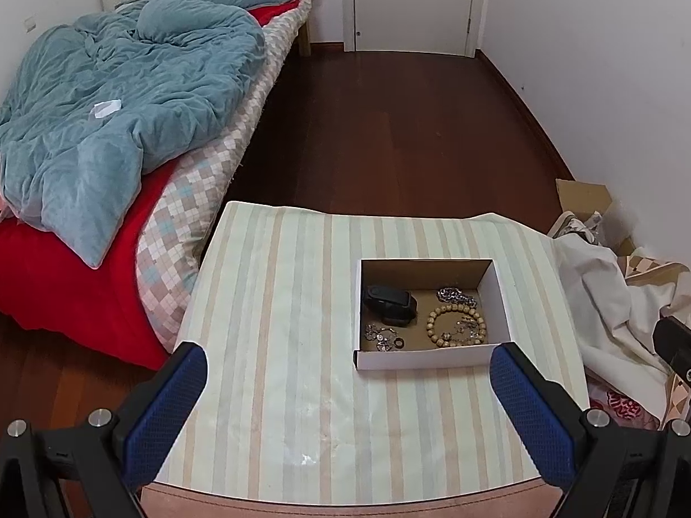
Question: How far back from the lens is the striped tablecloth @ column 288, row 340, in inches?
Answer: That's 17.2 inches.

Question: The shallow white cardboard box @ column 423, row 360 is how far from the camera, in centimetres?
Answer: It's about 37.4 centimetres away.

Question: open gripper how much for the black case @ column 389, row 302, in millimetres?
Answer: I'd put it at 69 millimetres.

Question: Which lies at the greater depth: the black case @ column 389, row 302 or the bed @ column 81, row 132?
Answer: Probably the bed.

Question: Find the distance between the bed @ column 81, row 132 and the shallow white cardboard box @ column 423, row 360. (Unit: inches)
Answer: 28.9 inches or so.

